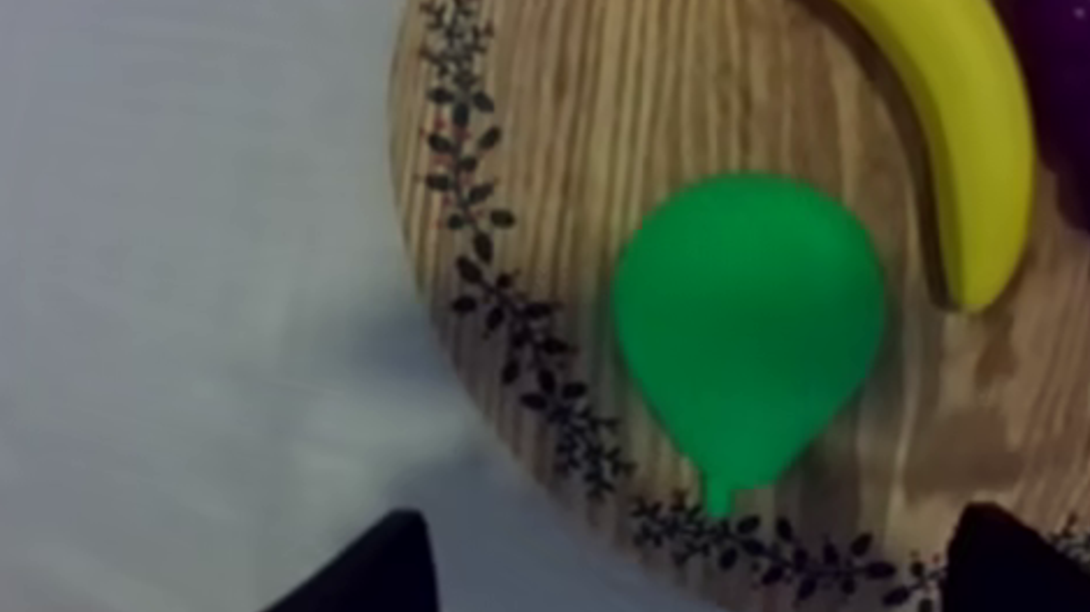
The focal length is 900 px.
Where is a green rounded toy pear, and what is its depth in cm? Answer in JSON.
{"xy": [747, 277], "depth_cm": 20.6}
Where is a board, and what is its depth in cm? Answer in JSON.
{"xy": [622, 68], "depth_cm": 24.9}
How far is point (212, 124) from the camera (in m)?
0.266
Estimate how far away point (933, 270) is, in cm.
25.6
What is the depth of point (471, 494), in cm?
28.4
